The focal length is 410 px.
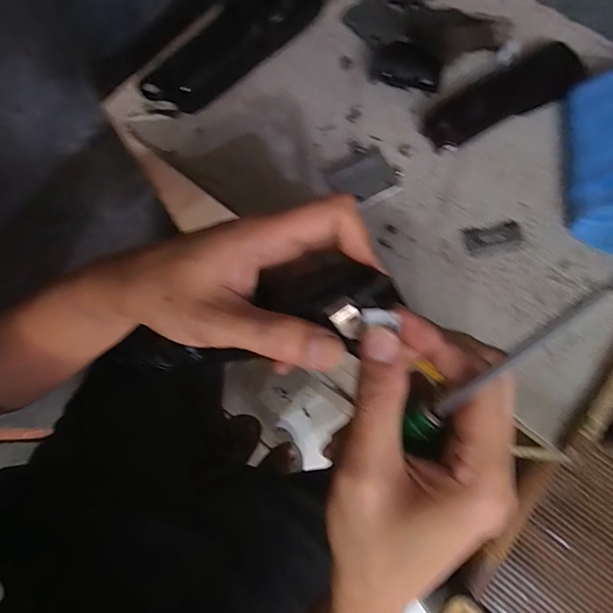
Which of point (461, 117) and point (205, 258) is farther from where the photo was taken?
point (461, 117)

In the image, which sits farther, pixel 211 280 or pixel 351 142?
pixel 351 142

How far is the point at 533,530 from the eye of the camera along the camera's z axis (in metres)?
0.775

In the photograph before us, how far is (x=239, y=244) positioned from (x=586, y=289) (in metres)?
0.235

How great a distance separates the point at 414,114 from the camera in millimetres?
316

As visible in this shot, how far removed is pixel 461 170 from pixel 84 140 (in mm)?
411

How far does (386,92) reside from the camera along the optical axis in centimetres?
32.3

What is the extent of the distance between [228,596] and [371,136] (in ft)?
1.486

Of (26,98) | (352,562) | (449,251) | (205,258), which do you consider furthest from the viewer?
(26,98)

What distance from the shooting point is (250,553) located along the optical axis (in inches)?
17.39

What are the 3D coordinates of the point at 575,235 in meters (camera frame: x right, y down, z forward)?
(0.188, -0.050, 0.286)

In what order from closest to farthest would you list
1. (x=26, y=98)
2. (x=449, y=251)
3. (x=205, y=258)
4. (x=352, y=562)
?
(x=352, y=562) → (x=205, y=258) → (x=449, y=251) → (x=26, y=98)

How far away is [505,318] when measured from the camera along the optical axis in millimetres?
276

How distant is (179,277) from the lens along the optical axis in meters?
0.211

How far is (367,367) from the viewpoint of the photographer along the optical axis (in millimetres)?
188

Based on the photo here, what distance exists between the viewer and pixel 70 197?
19.57 inches

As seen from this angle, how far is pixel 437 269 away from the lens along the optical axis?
285 millimetres

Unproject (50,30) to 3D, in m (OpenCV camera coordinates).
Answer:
(-0.229, -0.246, 0.375)

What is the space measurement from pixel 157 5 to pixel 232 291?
0.407 metres

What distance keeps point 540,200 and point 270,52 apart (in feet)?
0.757

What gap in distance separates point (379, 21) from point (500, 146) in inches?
5.71

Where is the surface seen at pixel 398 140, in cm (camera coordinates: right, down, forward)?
(6.9, -12.4, 31.0)

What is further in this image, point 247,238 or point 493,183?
point 493,183
